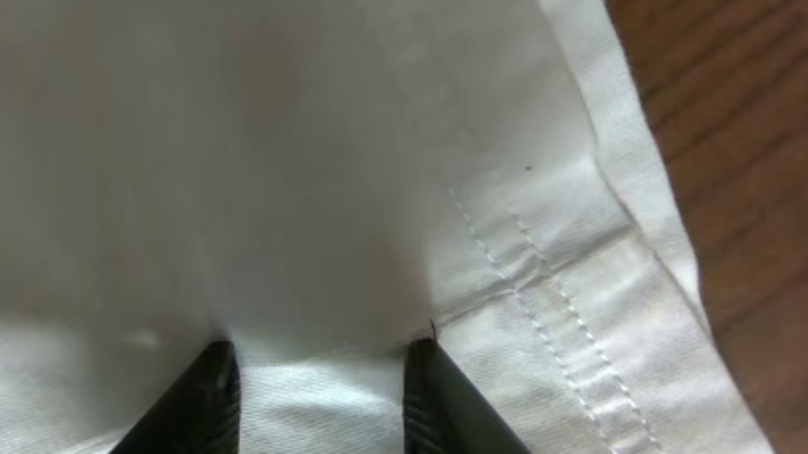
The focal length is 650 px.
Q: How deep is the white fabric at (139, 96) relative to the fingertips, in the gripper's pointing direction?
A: about 0.8 centimeters
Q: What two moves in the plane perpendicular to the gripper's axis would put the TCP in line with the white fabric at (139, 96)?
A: 2.4 centimeters left; 4.3 centimeters up
